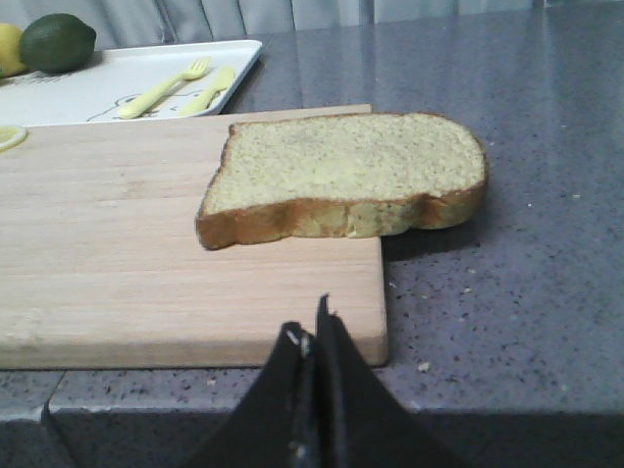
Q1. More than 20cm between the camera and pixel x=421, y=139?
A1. Yes.

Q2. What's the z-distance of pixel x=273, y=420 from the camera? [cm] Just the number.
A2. 7.5

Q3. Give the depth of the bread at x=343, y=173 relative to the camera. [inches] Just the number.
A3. 10.0

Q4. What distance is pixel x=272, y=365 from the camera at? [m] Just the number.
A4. 0.092

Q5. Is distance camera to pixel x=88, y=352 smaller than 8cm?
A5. No.

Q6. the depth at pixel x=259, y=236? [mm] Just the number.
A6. 238

